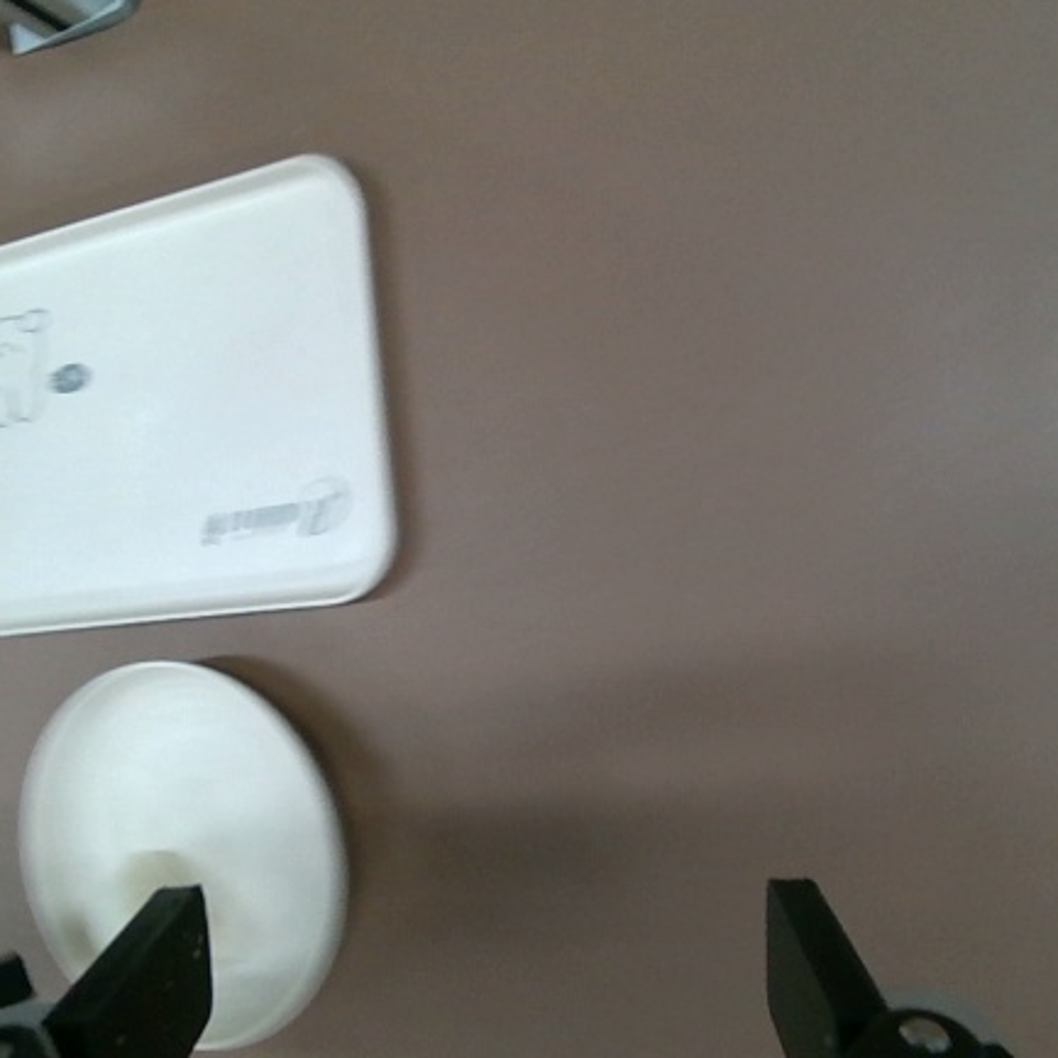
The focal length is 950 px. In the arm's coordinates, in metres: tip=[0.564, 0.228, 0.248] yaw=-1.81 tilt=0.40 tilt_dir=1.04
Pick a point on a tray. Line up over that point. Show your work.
Tray: at (152, 404)
Where the gripper would land: (742, 689)
Error right in the picture ≈ -0.308 m
Error up in the picture ≈ 0.139 m
Picture right, in the arm's axes = (cos(yaw), sin(yaw)) = (cos(-1.81), sin(-1.81)) = (-0.237, -0.972)
Picture up, in the arm's axes = (-sin(yaw), cos(yaw)) = (0.972, -0.237)
Move = error right * picture right + error up * picture up = -0.308 * (-0.237, -0.972) + 0.139 * (0.972, -0.237) = (0.208, 0.266) m
Goal = tip + move = (0.564, 0.228) + (0.208, 0.266) = (0.772, 0.494) m
Distance to move = sqrt(0.208^2 + 0.266^2) = 0.338 m
Already lined up (within 0.02 m)? 0.338 >= 0.02, so no
